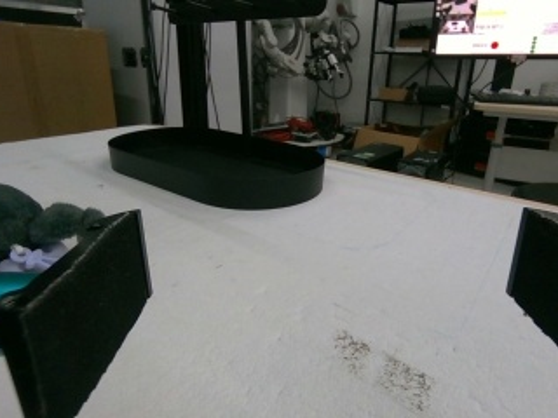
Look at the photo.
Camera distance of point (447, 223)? About 325 millimetres
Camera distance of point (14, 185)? About 409 millimetres
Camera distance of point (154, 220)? About 328 millimetres
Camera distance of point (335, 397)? About 159 millimetres
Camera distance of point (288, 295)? About 227 millimetres
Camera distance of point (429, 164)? About 1679 millimetres
